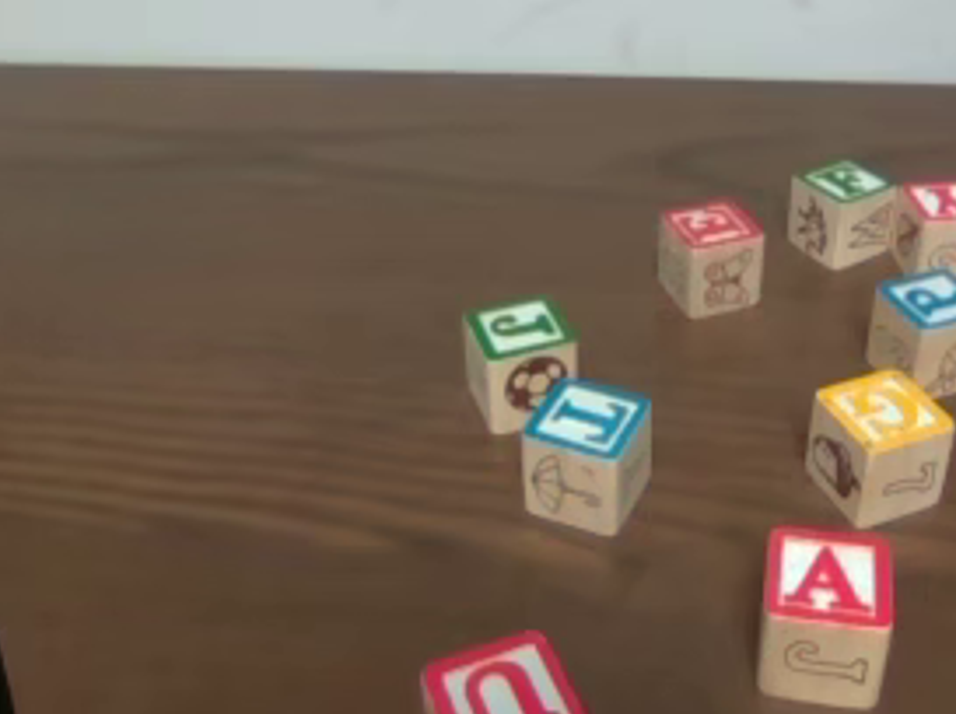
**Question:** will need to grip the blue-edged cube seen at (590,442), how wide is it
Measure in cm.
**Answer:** 3.7 cm

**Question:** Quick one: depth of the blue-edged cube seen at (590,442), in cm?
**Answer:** 32.3 cm

